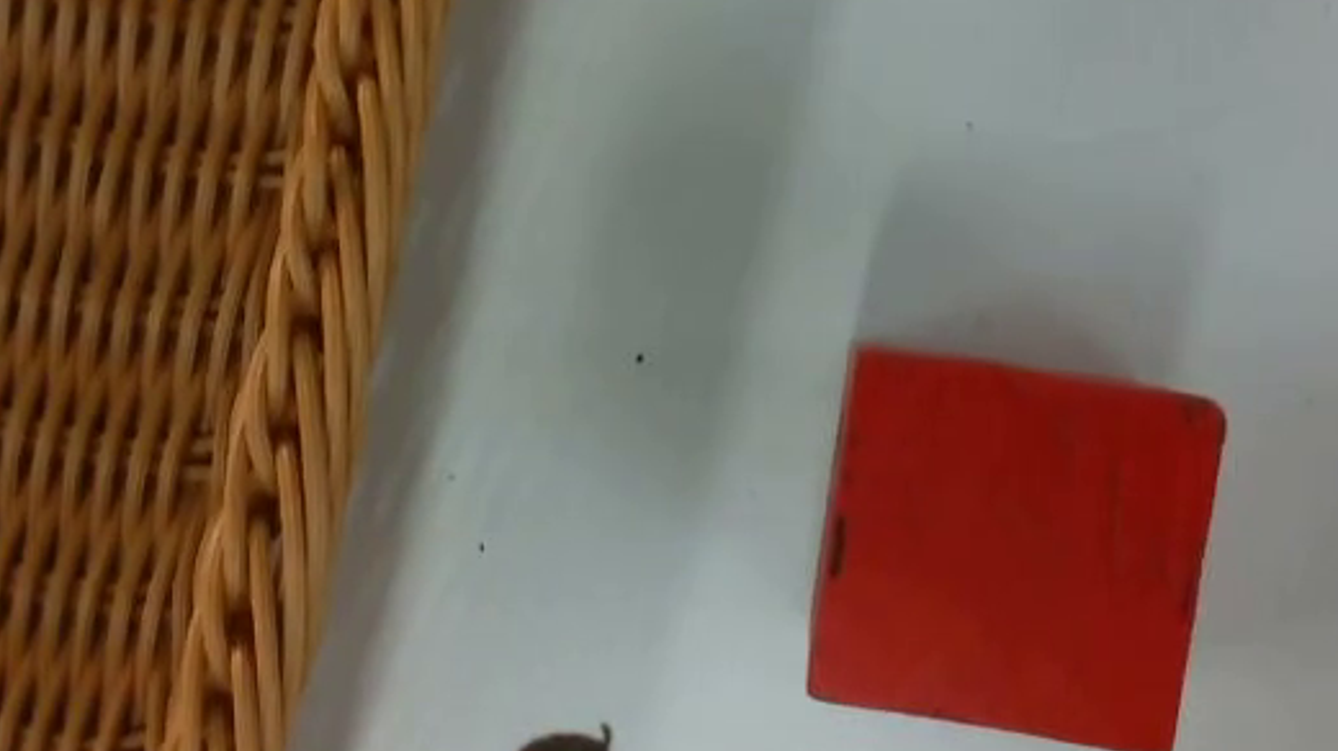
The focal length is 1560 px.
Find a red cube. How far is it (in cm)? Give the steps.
Pixel: (1015, 546)
Edges: (828, 518), (1201, 580)
Size in the image = sqrt((1201 - 828)^2 + (580 - 518)^2) = 378 px
Actual size: about 4.9 cm
Depth = focal length * actual size / size in the image = 1560 * 4.9 / 378 = 20.2 cm
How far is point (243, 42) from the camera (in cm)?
25.5
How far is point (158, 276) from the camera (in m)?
0.261
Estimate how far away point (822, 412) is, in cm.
26.1
